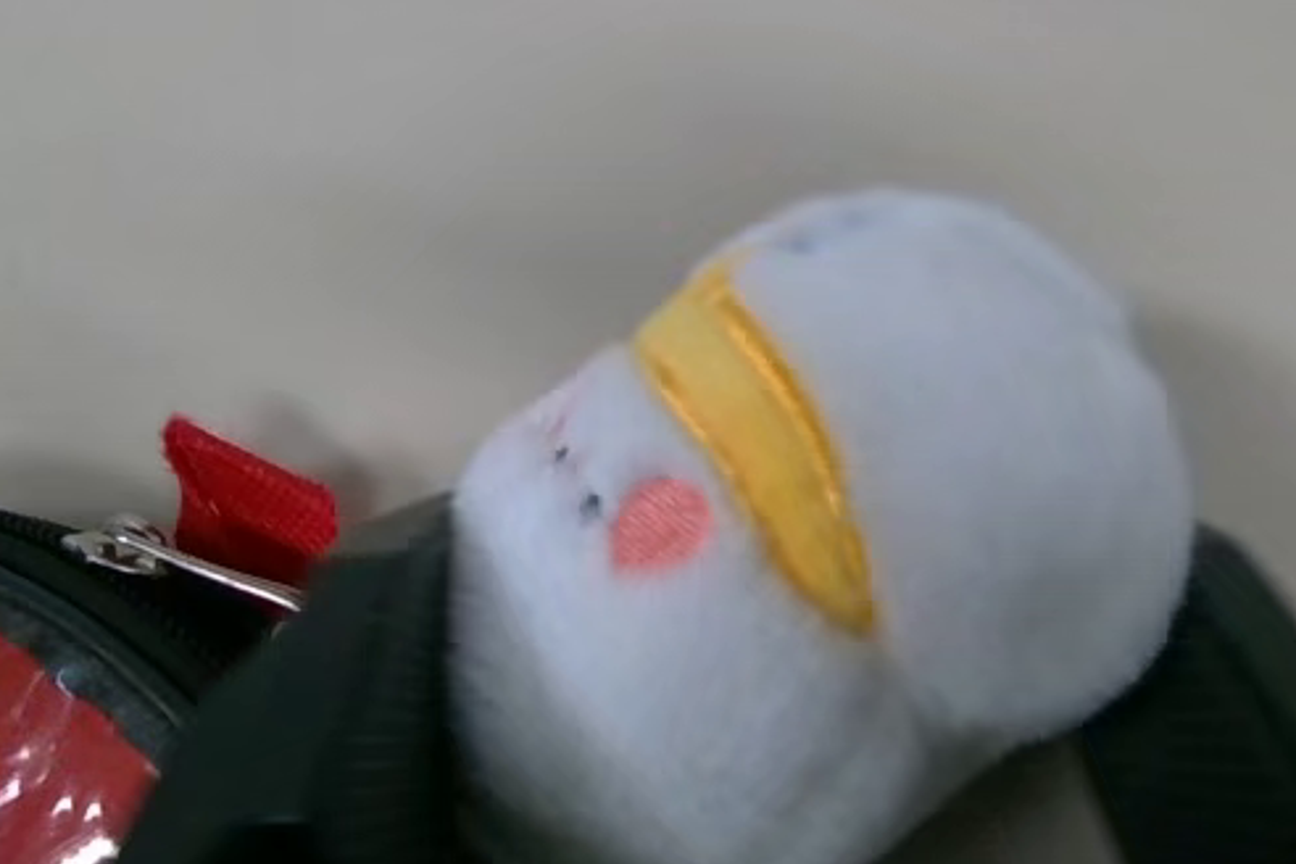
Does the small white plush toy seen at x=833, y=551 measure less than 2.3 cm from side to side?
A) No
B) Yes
A
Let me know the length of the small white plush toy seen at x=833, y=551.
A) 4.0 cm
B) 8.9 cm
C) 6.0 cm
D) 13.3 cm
C
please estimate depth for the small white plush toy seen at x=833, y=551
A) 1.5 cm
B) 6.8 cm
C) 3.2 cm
B
